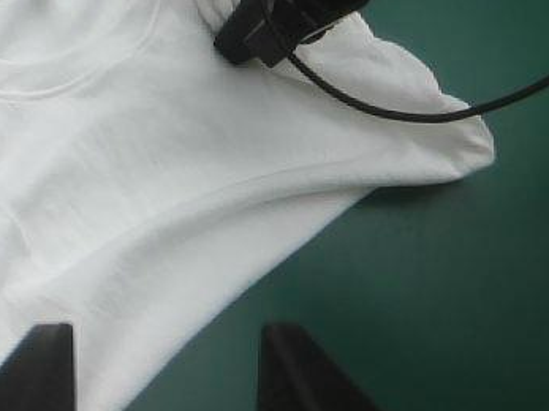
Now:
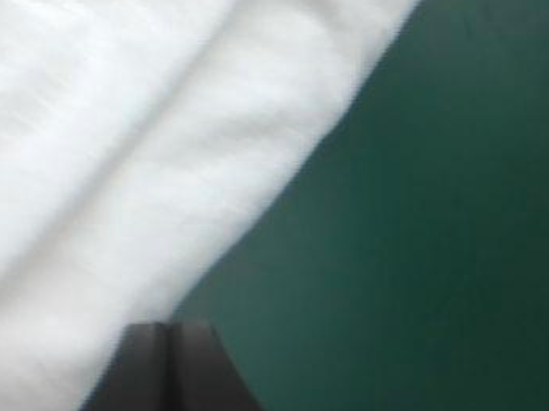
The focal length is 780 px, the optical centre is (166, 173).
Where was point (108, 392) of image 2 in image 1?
on the gripper
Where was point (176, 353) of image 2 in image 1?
on the gripper
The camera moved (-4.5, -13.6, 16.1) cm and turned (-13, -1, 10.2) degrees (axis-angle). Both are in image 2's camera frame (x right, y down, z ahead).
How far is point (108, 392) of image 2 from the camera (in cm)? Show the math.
In image 1: it moves with the camera, so can't triangulate
Depth by eye: about 9.4 cm
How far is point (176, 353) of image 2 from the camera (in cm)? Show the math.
In image 1: it moves with the camera, so can't triangulate
Depth by eye: about 10.4 cm
